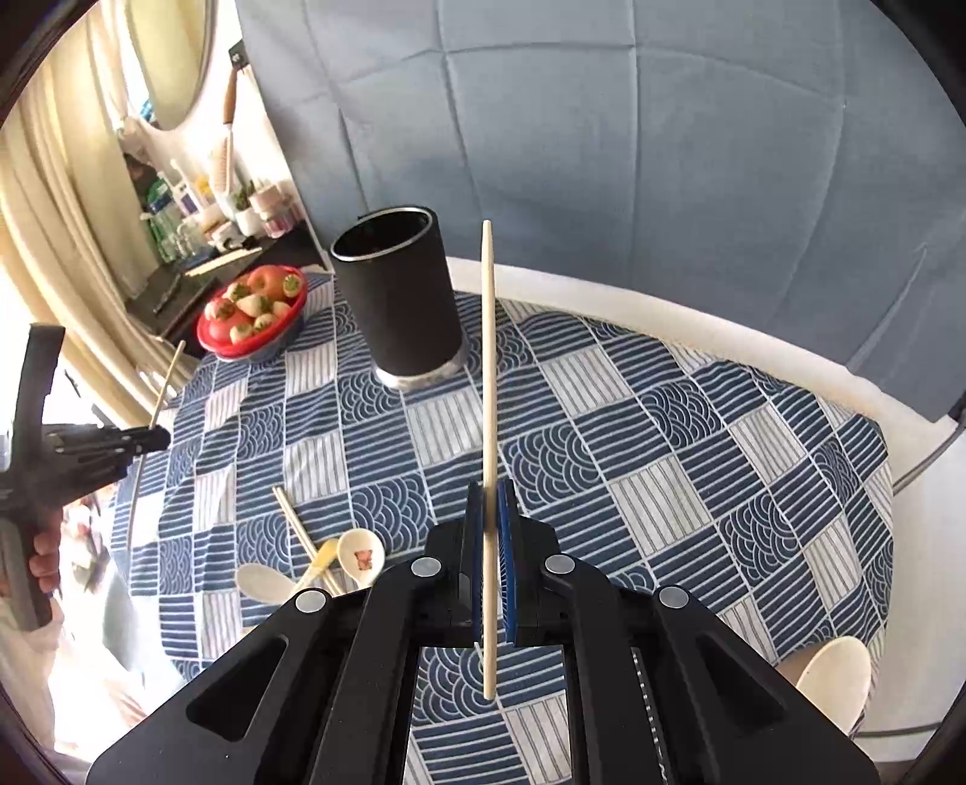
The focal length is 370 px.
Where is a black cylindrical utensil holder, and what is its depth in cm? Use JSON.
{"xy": [390, 260], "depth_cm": 28.0}
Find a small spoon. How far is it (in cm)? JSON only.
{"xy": [360, 549], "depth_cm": 28.7}
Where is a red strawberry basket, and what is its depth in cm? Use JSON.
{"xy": [259, 347], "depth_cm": 40.8}
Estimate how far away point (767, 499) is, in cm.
26.0
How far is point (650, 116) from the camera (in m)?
0.249
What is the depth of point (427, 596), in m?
0.073
